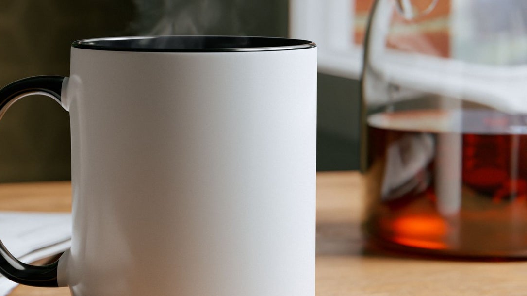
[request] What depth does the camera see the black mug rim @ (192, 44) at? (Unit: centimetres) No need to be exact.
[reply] 47 centimetres
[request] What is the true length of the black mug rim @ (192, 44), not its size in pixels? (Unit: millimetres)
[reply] 84 millimetres
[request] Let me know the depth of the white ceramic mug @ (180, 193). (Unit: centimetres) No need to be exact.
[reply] 42 centimetres
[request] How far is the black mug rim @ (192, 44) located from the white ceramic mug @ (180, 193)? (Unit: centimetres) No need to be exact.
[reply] 7 centimetres
